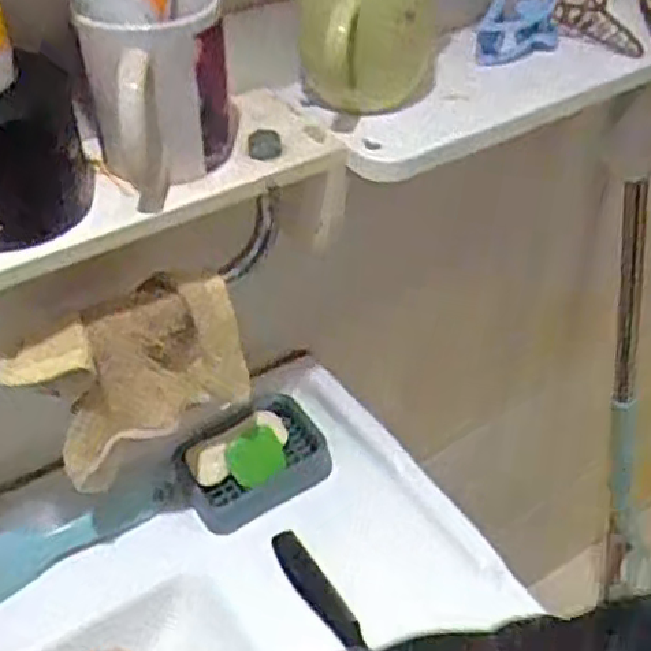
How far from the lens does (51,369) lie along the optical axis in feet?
1.65

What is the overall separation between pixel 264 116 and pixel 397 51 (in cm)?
9.3

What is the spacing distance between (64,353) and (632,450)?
1.37m

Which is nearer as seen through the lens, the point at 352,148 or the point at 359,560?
the point at 352,148

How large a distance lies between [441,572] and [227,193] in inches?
12.45

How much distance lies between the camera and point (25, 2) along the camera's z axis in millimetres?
441

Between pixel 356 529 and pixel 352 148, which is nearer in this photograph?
pixel 352 148

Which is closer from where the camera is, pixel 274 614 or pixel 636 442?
pixel 274 614

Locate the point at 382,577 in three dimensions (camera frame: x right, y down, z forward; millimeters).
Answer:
(42, 188, 636)

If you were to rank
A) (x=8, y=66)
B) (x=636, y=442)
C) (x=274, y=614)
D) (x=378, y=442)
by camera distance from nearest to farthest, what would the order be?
(x=8, y=66) < (x=274, y=614) < (x=378, y=442) < (x=636, y=442)

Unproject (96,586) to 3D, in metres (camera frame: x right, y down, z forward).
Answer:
(-0.172, 0.196, 0.645)

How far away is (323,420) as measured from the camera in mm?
707

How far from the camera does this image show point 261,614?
0.64 metres

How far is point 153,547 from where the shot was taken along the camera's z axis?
66.2cm

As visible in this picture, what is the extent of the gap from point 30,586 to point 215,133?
36.8cm

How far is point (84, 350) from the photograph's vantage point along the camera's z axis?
511 mm

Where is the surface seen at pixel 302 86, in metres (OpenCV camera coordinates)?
(-0.015, -0.161, 0.589)

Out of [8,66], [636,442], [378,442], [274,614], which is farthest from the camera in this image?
[636,442]

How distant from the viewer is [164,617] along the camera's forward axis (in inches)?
25.35

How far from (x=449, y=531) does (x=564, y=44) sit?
37.1cm

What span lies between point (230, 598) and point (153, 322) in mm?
234

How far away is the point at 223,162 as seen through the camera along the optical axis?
0.51m

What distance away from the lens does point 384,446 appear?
2.288 ft
